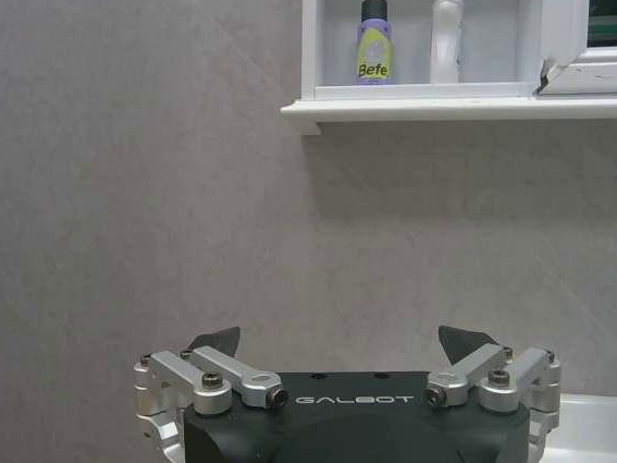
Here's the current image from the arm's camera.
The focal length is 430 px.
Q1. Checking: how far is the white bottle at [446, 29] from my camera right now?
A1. roughly 0.534 m

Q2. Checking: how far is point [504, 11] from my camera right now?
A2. roughly 0.581 m

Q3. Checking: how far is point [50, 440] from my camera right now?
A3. roughly 0.725 m

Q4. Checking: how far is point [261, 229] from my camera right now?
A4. roughly 0.651 m

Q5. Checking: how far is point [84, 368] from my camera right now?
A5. roughly 0.709 m

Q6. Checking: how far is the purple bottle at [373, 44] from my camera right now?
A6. roughly 0.544 m

